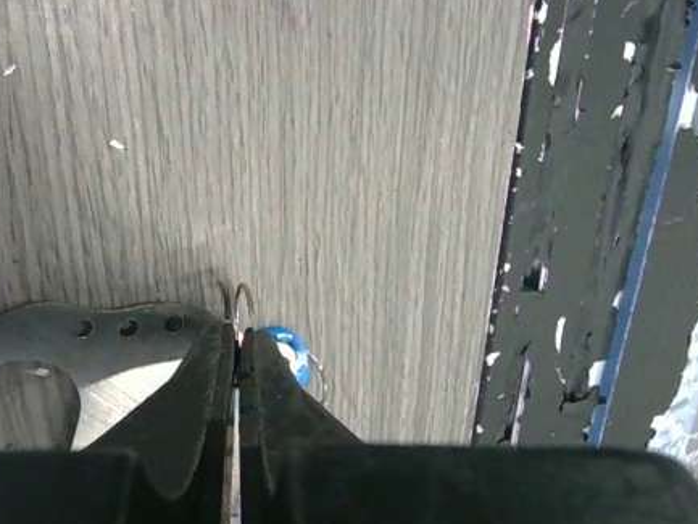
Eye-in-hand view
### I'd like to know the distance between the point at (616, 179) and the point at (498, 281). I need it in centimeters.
4.8

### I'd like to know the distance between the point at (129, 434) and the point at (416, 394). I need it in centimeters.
13.5

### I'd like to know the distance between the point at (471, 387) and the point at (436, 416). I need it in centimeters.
1.5

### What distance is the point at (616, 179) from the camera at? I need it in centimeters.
22.1

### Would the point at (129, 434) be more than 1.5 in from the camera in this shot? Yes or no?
yes

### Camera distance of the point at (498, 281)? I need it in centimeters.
21.0

